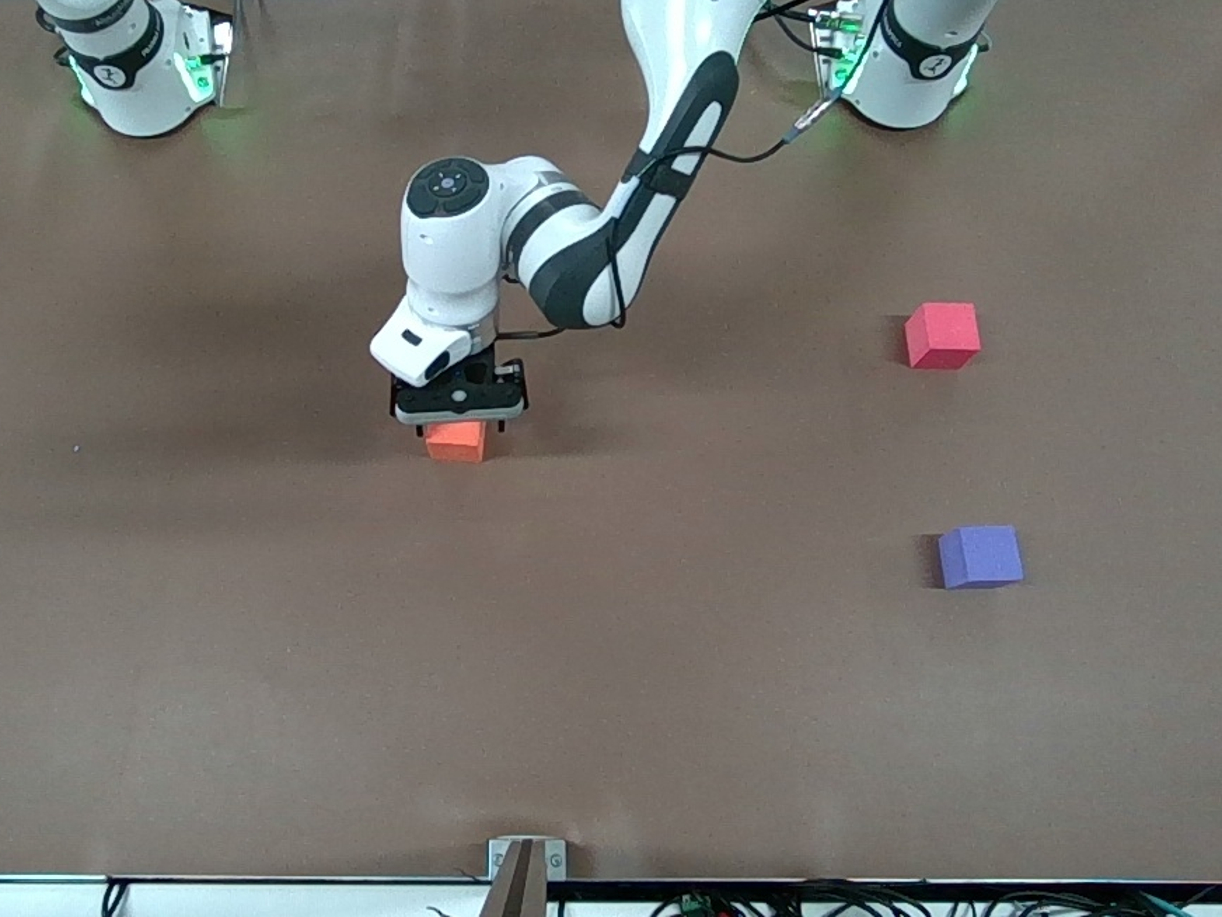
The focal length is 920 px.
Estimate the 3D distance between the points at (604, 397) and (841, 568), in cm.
34.1
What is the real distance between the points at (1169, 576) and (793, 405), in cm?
45.8
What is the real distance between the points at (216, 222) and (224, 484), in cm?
36.8
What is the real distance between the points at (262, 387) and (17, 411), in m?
0.305
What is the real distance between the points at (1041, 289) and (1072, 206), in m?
0.140
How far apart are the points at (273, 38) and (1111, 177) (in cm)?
118.5
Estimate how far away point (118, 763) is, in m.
1.002
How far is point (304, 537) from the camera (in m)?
1.091
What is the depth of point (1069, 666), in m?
1.022
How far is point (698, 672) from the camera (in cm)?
102.3
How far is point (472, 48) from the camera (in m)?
1.329
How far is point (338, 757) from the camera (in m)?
1.003
